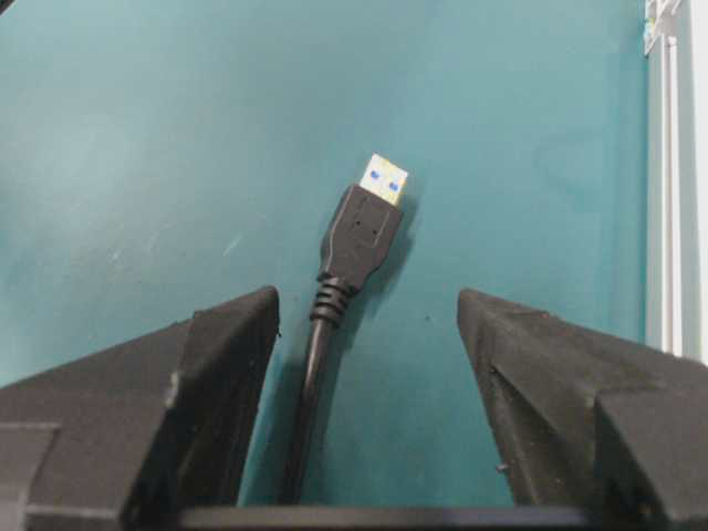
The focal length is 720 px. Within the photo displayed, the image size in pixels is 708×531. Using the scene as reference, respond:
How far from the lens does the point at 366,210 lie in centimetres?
18.5

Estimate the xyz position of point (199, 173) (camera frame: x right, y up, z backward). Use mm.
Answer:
(-41, 28, -197)

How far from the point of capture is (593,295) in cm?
19.4

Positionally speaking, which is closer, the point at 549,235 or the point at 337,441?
the point at 337,441

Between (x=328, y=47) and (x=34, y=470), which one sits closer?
(x=34, y=470)

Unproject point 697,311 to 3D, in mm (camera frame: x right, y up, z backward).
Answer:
(80, -8, -166)

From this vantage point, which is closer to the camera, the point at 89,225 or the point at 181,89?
the point at 89,225

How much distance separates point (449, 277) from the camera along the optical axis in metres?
0.192

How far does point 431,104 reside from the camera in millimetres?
221

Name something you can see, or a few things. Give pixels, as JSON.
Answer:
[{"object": "wire", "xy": [318, 365]}]

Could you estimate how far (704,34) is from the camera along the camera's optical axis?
0.204 metres

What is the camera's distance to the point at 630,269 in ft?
0.655

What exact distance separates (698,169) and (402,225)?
0.253ft

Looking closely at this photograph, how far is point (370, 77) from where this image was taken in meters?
0.223

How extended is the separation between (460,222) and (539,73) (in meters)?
0.067

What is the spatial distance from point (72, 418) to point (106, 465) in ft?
0.033

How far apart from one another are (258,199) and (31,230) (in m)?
0.058

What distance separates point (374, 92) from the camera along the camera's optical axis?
0.220 meters
